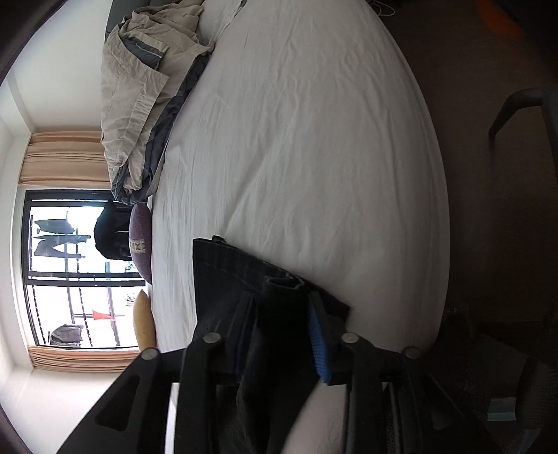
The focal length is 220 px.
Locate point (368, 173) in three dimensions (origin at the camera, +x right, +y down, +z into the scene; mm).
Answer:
(48, -37, 105)

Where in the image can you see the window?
[70, 272]

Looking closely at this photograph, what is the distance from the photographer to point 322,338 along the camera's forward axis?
8.1cm

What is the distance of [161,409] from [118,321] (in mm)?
4293

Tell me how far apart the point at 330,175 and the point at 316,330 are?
3.47 inches

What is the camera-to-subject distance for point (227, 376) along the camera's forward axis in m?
0.063

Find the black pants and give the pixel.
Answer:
(223, 265)

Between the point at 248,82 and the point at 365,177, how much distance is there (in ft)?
0.698

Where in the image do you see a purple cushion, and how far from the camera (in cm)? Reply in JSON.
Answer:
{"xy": [141, 240], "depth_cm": 86.3}

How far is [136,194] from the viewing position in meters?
0.884

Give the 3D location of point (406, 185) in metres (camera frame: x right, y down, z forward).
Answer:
(0.062, -0.028, 0.089)

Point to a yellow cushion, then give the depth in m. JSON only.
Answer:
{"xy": [143, 324], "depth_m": 0.975}

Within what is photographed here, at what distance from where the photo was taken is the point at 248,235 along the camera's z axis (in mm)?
185

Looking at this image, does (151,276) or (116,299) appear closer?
(151,276)

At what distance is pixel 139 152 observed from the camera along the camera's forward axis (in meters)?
0.664

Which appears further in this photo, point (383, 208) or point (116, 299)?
point (116, 299)

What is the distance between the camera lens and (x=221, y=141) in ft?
0.816

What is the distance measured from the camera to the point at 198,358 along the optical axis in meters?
0.065

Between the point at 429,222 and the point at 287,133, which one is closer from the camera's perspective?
the point at 429,222

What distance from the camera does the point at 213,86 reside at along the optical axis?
32.9cm

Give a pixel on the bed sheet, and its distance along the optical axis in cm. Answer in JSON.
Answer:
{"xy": [314, 139], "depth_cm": 13.4}

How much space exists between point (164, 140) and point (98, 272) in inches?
87.45
